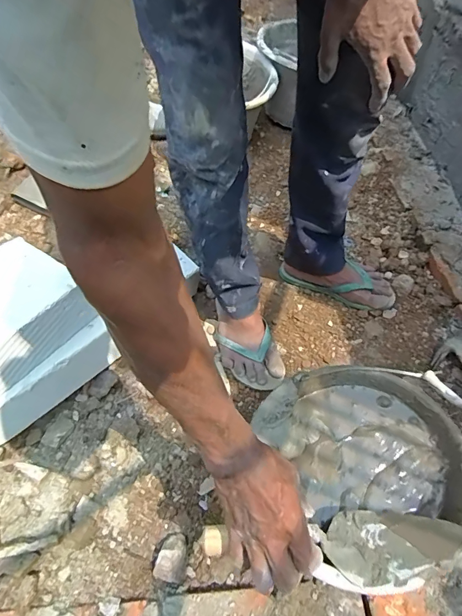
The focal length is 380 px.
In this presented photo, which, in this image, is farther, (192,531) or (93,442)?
(93,442)

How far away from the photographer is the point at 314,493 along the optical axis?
0.538 metres

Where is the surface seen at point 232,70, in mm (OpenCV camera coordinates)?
(2, -290, 470)

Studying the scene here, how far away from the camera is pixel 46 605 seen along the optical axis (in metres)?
0.593

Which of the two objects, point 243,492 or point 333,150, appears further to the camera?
point 333,150

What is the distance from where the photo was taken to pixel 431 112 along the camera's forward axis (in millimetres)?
1107

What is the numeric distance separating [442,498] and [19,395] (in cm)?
67.2

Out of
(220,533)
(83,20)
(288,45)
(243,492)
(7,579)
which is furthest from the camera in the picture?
(288,45)

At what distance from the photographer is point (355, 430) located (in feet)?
1.926

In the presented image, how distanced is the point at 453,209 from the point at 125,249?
1.011 m

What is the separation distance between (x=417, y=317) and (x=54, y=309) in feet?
2.491

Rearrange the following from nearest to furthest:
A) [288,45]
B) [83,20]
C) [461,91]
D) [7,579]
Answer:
[83,20], [7,579], [461,91], [288,45]

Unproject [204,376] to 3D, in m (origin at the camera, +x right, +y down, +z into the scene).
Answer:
(-0.023, 0.058, 0.328)

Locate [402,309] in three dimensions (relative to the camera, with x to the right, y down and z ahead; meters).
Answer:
(0.397, 0.003, 0.891)

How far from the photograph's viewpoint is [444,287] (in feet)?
2.951

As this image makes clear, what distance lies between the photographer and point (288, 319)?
0.895 metres

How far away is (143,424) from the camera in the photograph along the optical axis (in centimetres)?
77.4

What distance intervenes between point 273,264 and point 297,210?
0.813 ft

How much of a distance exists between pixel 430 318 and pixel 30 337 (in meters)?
0.819

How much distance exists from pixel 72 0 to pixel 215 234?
1.649 ft

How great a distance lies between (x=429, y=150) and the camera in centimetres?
112.1

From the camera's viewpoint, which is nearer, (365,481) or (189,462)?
(365,481)

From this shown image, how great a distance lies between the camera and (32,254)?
71.5 centimetres
